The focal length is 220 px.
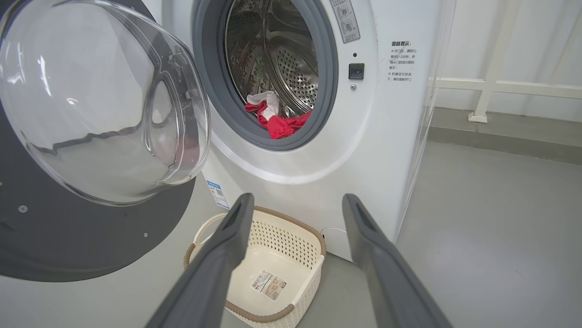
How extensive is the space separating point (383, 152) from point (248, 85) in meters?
0.43

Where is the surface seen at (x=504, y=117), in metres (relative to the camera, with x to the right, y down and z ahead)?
(0.990, -0.305, 0.991)

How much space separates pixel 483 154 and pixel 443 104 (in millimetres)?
343

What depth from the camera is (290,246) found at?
0.60 metres

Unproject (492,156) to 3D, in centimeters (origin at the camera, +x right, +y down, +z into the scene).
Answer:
(83.8, -11.1, 89.8)

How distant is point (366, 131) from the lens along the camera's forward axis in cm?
34.9

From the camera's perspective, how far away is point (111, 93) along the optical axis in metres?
0.26

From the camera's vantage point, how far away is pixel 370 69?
311mm

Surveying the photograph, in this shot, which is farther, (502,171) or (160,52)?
(502,171)

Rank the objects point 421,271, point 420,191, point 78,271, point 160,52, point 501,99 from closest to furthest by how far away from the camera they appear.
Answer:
point 78,271 < point 160,52 < point 421,271 < point 420,191 < point 501,99

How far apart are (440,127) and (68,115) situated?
121.5 cm

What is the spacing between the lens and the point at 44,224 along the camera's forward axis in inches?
9.10

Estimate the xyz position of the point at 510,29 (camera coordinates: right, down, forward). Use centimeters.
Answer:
(83.8, -58.6, 79.1)

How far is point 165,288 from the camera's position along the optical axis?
605 millimetres

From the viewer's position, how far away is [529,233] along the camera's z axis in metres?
0.59

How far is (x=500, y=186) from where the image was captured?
0.76 m

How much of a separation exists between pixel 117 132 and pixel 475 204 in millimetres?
929

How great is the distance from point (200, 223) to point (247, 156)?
37.6cm

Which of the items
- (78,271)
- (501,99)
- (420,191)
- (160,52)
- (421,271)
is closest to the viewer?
(78,271)

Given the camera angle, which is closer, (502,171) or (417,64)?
(417,64)

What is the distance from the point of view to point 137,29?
29.7cm

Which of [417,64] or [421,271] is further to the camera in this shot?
[421,271]

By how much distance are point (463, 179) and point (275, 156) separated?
2.398 ft
